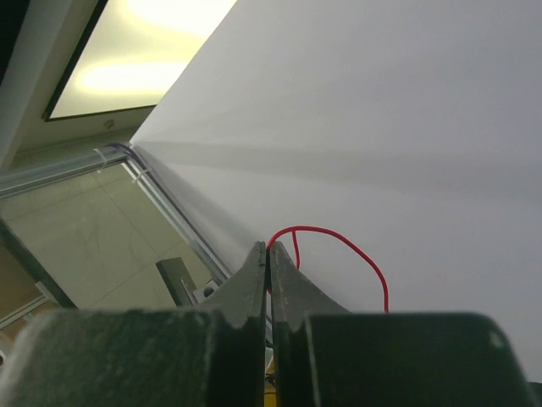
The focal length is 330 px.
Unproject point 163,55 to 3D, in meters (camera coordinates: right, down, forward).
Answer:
(-0.875, -1.222, 2.634)

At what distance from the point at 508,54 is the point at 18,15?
6.911 feet

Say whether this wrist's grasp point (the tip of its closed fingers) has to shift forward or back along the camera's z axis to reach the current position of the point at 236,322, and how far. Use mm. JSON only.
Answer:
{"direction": "back", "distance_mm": 108}

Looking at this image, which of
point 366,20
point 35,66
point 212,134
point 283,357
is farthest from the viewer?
point 35,66

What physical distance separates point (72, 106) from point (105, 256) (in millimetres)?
1153

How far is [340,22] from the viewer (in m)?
0.475

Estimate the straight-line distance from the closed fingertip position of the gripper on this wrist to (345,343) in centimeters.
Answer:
11.8

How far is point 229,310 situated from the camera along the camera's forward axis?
0.074m

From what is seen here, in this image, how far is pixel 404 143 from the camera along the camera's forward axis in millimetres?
495

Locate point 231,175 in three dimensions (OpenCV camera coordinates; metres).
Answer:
(-0.078, -0.062, 0.639)

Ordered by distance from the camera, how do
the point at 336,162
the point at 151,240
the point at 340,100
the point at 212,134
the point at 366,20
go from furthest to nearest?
the point at 151,240 → the point at 212,134 → the point at 336,162 → the point at 340,100 → the point at 366,20

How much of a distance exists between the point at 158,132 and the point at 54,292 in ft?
6.820

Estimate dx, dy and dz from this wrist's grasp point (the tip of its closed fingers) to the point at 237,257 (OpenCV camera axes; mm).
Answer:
(-72, 87, 551)

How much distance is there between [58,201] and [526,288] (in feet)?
9.567

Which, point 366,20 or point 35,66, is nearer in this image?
point 366,20

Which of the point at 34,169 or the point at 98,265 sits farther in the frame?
the point at 98,265

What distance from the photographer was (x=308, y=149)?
1.834 ft

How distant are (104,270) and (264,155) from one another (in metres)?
2.348

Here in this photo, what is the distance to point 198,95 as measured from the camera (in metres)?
0.610

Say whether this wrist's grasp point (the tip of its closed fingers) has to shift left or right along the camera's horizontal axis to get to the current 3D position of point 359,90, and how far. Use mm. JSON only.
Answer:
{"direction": "right", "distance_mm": 133}

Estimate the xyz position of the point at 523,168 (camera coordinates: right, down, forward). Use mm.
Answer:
(343, -54, 445)

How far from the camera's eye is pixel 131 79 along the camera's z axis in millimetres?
2630

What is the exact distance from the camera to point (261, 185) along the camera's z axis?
0.619m

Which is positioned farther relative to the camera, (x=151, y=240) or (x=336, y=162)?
(x=151, y=240)

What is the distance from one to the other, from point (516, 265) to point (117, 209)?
289.8 cm

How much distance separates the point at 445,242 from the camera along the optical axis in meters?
0.519

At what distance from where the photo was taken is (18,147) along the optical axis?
87.04 inches
